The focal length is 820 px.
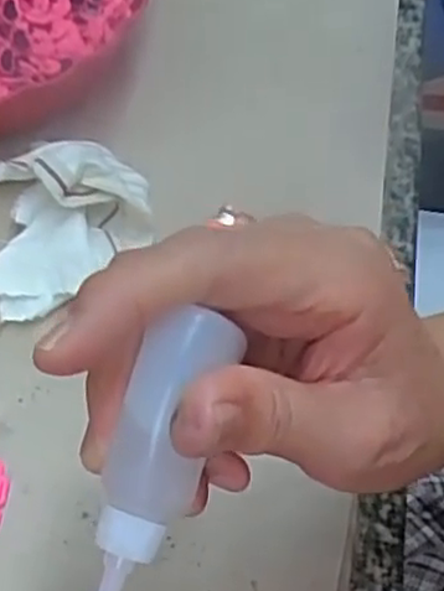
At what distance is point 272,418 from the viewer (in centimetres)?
19.3

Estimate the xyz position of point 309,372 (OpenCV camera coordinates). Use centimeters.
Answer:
(2.2, 2.0, 21.5)

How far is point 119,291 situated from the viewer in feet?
0.590

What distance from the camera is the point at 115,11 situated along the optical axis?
0.443 m

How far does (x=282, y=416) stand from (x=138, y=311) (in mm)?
43

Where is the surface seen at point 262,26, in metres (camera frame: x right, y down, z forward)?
(0.021, -0.154, 0.518)

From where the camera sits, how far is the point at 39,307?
14.16 inches

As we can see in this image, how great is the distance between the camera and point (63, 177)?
365 millimetres

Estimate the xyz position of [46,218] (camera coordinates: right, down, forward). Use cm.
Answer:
(-7.9, -3.4, 37.2)

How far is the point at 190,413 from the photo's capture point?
0.579ft

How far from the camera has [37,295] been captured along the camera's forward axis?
1.187 feet

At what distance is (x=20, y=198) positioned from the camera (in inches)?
15.27

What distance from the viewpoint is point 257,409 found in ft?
0.623
